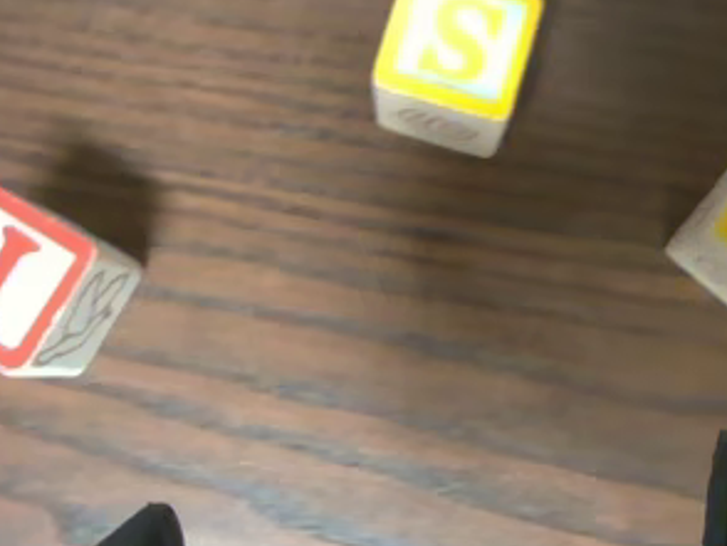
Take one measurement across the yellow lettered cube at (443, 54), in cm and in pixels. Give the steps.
Physical span ~ 3.0 cm
Edge pixels: (384, 36), (521, 78)
Apparent span = sqrt((521 - 384)**2 + (78 - 36)**2) = 143 px
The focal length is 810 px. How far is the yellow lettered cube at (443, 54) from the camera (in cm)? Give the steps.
Depth = focal length * physical span / apparent span = 810 * 3.0 / 143 = 17.0 cm
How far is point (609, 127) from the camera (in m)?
0.20
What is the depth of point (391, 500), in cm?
18.4
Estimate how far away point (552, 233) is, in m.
0.19
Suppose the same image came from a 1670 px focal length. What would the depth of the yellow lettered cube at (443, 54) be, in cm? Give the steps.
Depth = focal length * physical span / apparent span = 1670 * 3.0 / 143 = 35.0 cm
